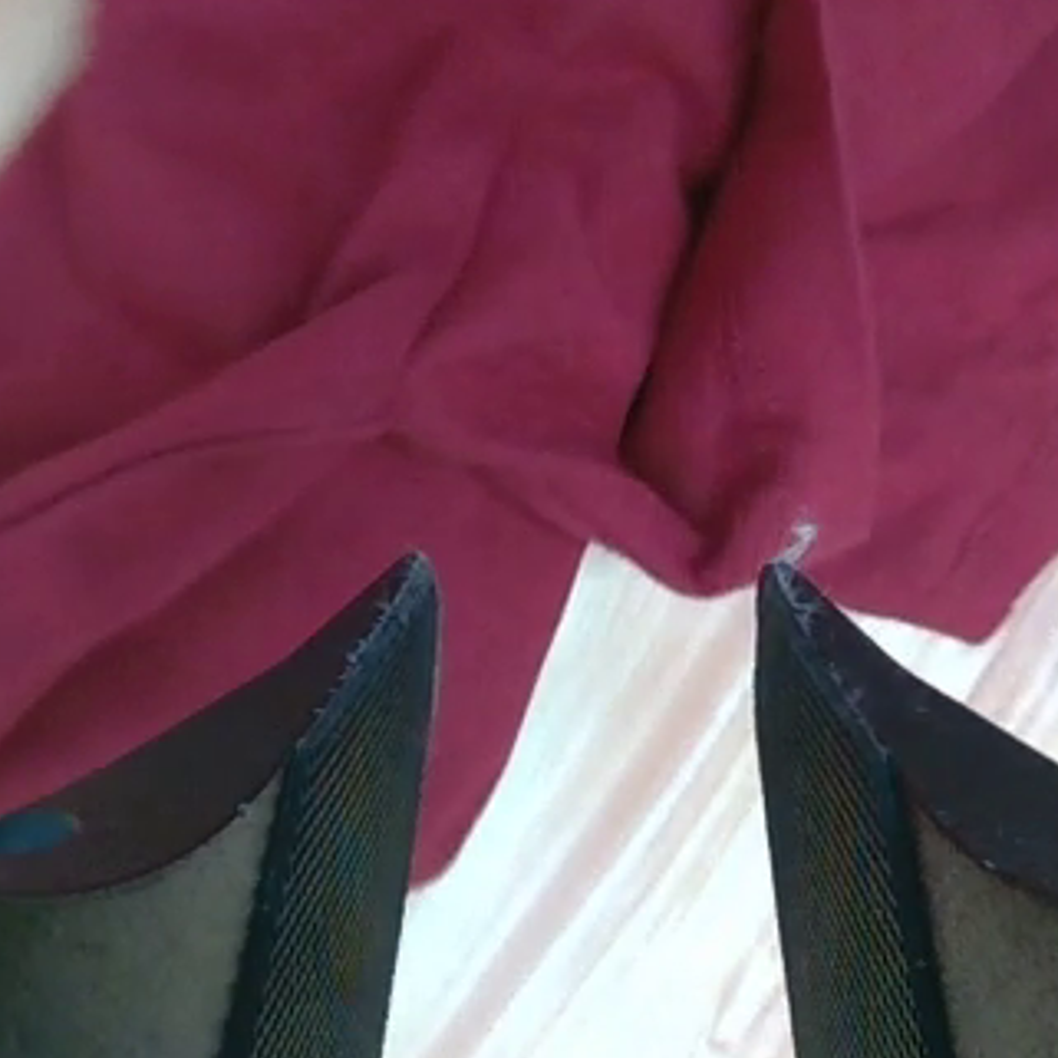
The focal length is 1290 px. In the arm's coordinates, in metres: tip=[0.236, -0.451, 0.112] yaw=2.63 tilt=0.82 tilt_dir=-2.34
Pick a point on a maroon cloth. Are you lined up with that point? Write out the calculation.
Maroon cloth: at (687, 120)
Spot straight below the gripper: (480, 522)
Gap right in the image ≈ 0.029 m
Gap up in the image ≈ 0.067 m
Image right, in the arm's axes = (cos(yaw), sin(yaw)) = (cos(2.63), sin(2.63)) = (-0.872, 0.490)
Image up, in the arm's axes = (-sin(yaw), cos(yaw)) = (-0.490, -0.872)
Move = gap right × image right + gap up × image up = 0.029 × (-0.872, 0.490) + 0.067 × (-0.490, -0.872) = (-0.058, -0.044) m
Goal = tip + move = (0.236, -0.451) + (-0.058, -0.044) = (0.178, -0.495) m
Length of the move = √((-0.058)² + (-0.044)²) = 0.073 m
Lined up (within 0.02 m)? 0.073 ≥ 0.02, so no
